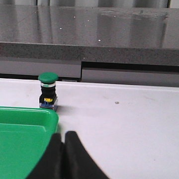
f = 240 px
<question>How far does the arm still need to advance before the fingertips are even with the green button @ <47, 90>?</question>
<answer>32.5 centimeters more.</answer>
